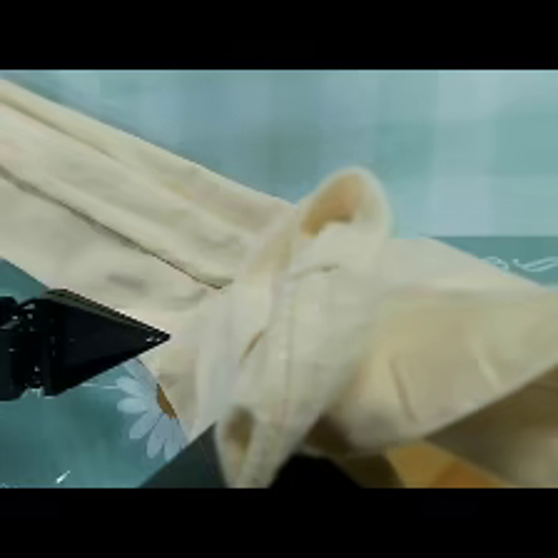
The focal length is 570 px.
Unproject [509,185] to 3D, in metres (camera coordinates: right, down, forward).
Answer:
(0.173, -0.081, 0.371)

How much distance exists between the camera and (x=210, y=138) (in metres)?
0.452

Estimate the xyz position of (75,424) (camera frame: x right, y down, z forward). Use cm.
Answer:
(-15.6, 10.7, 53.5)

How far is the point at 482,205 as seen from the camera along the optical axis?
378 millimetres

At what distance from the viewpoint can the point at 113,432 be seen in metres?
0.521

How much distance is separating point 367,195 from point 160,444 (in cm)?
27.5

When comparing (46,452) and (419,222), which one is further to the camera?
(46,452)

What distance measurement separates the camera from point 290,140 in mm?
427

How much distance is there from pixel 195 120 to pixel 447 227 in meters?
0.212

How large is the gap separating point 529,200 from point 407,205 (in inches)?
2.96

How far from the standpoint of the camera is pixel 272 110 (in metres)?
0.430

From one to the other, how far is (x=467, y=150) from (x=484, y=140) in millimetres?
12

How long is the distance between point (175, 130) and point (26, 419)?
0.310 m

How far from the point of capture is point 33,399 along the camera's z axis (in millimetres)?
550

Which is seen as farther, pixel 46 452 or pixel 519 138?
pixel 46 452

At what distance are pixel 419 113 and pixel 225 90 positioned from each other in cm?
14.9

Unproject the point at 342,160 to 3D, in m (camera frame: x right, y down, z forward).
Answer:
(0.072, -0.108, 0.412)

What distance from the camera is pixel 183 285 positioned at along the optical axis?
41.5 cm

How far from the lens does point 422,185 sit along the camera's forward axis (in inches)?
15.42

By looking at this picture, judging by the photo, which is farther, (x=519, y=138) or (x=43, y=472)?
(x=43, y=472)

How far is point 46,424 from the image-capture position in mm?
548
